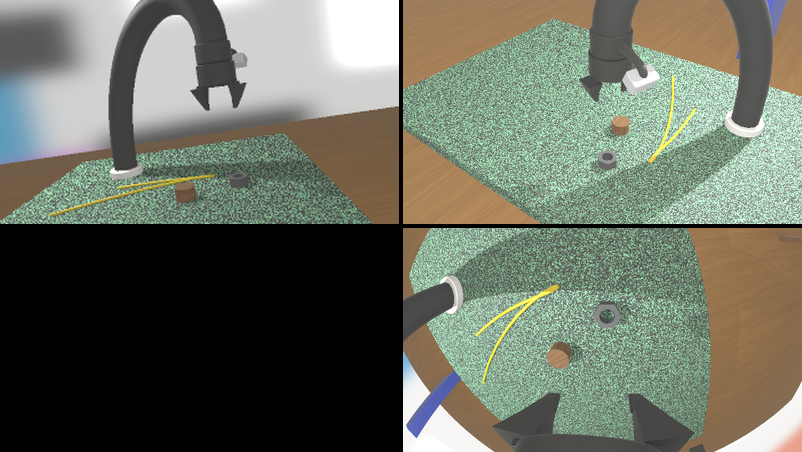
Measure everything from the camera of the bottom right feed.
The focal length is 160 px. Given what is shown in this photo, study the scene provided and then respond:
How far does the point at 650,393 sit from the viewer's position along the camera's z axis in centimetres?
34.6

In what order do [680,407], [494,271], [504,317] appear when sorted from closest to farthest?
1. [494,271]
2. [504,317]
3. [680,407]

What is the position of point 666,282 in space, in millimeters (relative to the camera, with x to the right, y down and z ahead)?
(104, -95, 229)

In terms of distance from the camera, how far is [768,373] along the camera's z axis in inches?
52.20

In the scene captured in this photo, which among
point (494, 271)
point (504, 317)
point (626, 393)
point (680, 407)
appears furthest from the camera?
point (680, 407)

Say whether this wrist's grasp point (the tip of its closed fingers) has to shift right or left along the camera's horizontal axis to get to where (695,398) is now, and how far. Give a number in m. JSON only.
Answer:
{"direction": "right", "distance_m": 0.265}

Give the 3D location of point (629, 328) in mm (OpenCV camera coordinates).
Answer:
(47, -20, 271)

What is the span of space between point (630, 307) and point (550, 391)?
0.267 metres

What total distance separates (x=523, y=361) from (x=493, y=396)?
0.227 metres

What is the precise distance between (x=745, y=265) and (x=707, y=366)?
1.242m

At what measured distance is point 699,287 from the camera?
22.8 centimetres

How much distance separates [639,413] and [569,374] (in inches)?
9.96

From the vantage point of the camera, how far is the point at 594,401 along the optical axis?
1.192 ft

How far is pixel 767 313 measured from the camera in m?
0.949

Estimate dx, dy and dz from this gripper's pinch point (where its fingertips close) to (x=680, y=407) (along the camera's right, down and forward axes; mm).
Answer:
(226, 145, 260)

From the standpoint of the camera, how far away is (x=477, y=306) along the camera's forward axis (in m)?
0.253

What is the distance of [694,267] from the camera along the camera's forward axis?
21.3 cm

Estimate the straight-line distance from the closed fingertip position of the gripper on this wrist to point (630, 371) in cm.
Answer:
21.2

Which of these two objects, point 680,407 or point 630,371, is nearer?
point 630,371

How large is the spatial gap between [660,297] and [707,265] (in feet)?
3.248

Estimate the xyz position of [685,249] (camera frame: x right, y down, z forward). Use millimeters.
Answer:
(134, -149, 200)

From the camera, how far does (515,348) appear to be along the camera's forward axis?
29.8 centimetres

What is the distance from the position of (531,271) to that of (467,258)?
0.167 m

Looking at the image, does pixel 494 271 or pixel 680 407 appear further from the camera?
pixel 680 407

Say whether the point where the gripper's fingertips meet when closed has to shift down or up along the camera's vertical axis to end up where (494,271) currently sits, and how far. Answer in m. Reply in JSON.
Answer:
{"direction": "up", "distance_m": 0.169}

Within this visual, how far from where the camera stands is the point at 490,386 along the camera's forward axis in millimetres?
367
